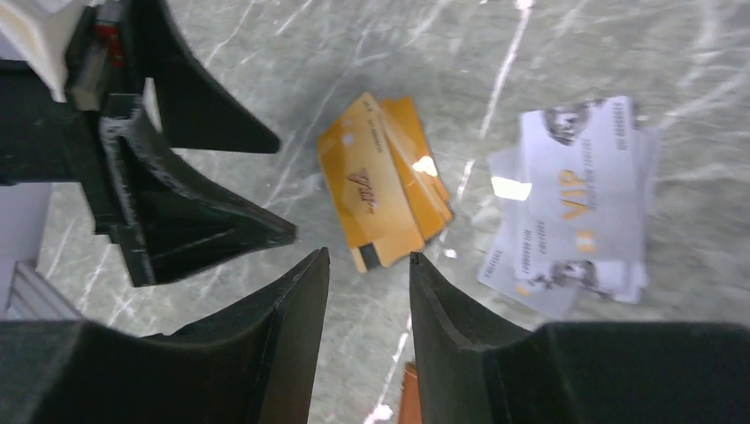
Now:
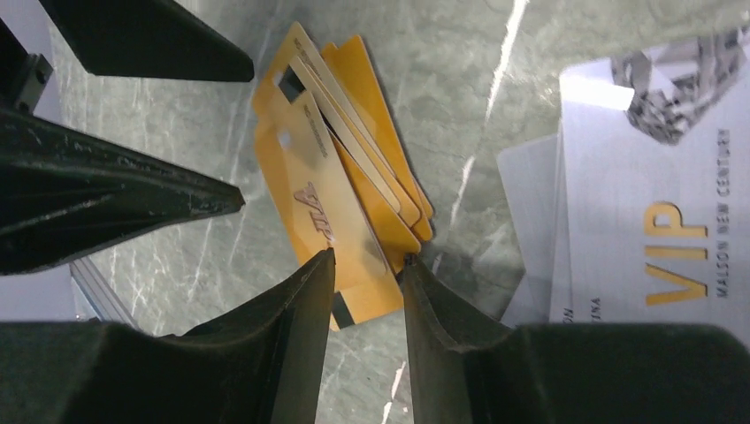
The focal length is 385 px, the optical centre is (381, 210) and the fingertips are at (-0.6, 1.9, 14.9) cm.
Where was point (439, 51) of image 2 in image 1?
[454, 105]
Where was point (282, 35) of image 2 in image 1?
[354, 99]
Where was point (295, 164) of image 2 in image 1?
[353, 156]
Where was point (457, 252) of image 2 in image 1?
[461, 215]
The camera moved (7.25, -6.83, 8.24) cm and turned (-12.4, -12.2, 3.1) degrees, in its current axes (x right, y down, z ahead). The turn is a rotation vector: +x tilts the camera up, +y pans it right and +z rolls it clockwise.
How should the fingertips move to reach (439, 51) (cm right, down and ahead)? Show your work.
Match in image 1: (454, 105)
Lens distortion: small
With the camera's turn undone = (454, 105) rotated by (12.4, 12.2, -3.1) degrees = (546, -10)
Shift in x = 546 - 439 = 107 px
Pixels from centre = 546 - 381 = 165 px
Depth = (focal length * move right - pixels from centre * move ahead) / shift = (385 * 7.25 - 165 * 8.24) / 107 = (2791.25 - 1359.6) / 107 = 1431.65 / 107 = 13.4 cm
Right of the camera = (x - centre x) * depth / focal length = (439 - 381) * 13.4 / 385 = 2.0 cm
Down from the camera = (y - centre y) * depth / focal length = (51 - 210) * 13.4 / 385 = -5.5 cm
Offset = (right, down, depth) - fingertips = (2.0, -5.5, 13.4) - (-0.6, 1.9, 14.9) = (2.6, -7.4, -1.5) cm
Is that point where the fingertips would close? no
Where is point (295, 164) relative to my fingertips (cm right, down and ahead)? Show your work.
Match in image 1: (353, 156)
Lens distortion: small
With the camera's turn undone = (353, 156) rotated by (12.4, 12.2, -3.1) degrees = (431, 65)
Shift in x = 431 - 295 = 136 px
Pixels from centre = 431 - 381 = 50 px
Depth = (focal length * move right - pixels from centre * move ahead) / shift = (385 * 7.25 - 50 * 8.24) / 136 = (2791.25 - 412) / 136 = 2379.25 / 136 = 17.5 cm
Right of the camera = (x - centre x) * depth / focal length = (295 - 381) * 17.5 / 385 = -3.9 cm
Down from the camera = (y - centre y) * depth / focal length = (164 - 210) * 17.5 / 385 = -2.1 cm
Offset = (right, down, depth) - fingertips = (-3.9, -2.1, 17.5) - (-0.6, 1.9, 14.9) = (-3.3, -4.0, 2.6) cm
Is that point where the fingertips would close? no
